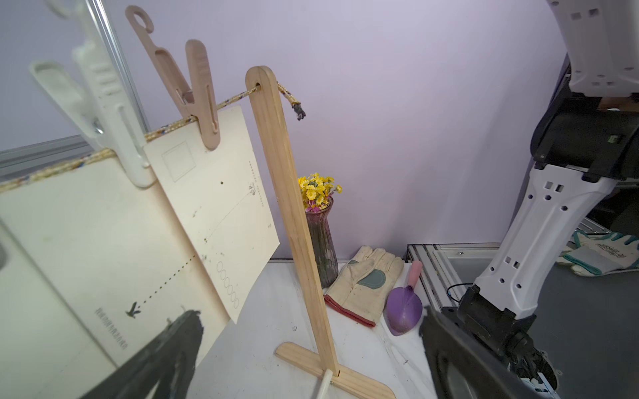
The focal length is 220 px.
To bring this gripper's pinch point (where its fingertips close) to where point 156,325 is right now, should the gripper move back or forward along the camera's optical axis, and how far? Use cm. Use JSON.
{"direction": "forward", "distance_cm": 4.5}

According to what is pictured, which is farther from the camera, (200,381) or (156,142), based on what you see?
(200,381)

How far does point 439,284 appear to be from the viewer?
55.7 cm

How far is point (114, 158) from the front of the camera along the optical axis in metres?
0.122

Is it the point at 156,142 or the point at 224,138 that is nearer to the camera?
the point at 156,142

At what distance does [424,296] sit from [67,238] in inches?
23.80

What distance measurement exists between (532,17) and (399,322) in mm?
638

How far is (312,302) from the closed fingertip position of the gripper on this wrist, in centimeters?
24.8

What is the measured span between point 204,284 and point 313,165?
47.2 centimetres

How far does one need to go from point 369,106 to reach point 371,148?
0.098m

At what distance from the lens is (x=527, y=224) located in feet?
1.004

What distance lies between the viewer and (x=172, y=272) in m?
0.151

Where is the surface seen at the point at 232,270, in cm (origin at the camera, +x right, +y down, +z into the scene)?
(-7.2, 6.2, 19.8)

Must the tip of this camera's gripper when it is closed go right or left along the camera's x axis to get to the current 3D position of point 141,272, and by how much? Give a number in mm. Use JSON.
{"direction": "left", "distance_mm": 103}

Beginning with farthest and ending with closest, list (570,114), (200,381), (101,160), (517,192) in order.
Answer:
1. (517,192)
2. (200,381)
3. (570,114)
4. (101,160)

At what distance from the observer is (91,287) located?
113mm

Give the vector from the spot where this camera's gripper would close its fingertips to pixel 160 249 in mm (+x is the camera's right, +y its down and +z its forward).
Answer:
(-99, -18, 50)

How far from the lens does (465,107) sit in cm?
52.5

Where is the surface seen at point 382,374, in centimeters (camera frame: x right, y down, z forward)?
(12.2, 29.8, 40.0)

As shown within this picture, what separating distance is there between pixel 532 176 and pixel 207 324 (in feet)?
1.367

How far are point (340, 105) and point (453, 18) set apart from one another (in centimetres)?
27.4

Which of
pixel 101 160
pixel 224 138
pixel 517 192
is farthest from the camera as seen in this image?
pixel 517 192

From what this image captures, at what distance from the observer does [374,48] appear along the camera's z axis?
49.4 cm

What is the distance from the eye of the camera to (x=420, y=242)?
0.688 meters

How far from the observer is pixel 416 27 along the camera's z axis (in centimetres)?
47.2

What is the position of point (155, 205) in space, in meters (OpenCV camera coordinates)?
(-0.101, 0.006, 0.142)

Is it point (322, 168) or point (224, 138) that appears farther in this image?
point (322, 168)
